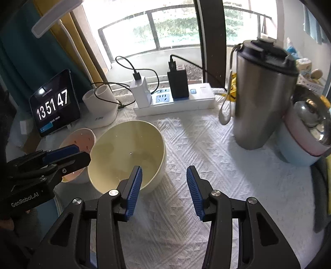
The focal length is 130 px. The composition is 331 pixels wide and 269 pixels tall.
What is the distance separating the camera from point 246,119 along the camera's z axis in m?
0.154

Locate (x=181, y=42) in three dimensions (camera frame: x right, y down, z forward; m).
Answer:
(0.244, -1.274, 1.406)

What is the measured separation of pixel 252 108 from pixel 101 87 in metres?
0.348

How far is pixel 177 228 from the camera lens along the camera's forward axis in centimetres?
14.3

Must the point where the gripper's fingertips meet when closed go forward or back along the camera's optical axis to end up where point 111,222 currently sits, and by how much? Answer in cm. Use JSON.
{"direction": "back", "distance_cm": 7.9}

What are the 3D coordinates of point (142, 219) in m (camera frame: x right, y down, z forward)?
(-0.031, 0.126, 0.159)

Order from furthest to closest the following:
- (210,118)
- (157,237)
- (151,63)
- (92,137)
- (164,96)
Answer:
(151,63), (164,96), (210,118), (92,137), (157,237)

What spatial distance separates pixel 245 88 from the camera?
12.5 centimetres

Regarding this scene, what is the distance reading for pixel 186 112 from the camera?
27.4 centimetres

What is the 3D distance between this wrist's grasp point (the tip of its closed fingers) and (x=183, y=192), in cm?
7.3

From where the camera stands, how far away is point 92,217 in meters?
0.060

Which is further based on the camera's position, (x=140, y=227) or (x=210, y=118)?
(x=210, y=118)

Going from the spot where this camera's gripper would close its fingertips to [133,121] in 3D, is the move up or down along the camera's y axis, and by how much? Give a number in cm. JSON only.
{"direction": "up", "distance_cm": 5.8}

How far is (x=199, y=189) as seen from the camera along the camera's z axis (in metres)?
0.084

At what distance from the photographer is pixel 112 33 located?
131.9cm

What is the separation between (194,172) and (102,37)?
2.186 m

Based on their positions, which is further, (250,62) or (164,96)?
(164,96)

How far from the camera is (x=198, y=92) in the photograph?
0.893 ft

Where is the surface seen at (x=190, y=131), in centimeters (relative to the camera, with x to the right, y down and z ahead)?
(5.2, -0.8, 24.2)

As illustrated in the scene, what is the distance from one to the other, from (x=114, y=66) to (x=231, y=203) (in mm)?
2182

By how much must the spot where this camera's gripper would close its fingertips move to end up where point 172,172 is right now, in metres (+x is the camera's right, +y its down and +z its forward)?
(0.013, 0.023, 0.070)

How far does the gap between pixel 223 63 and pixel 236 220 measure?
0.398 metres

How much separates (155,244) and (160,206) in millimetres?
61

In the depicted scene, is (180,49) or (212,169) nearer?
(212,169)

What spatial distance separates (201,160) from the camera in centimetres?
20.1

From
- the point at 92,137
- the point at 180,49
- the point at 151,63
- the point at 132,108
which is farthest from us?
the point at 151,63

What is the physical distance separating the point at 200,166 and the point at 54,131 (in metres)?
0.484
